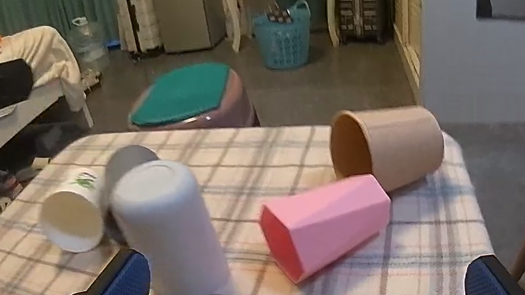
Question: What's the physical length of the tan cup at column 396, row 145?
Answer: 11.5 cm

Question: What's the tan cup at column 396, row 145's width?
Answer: 7.6 cm

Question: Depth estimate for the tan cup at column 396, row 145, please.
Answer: 33.0 cm

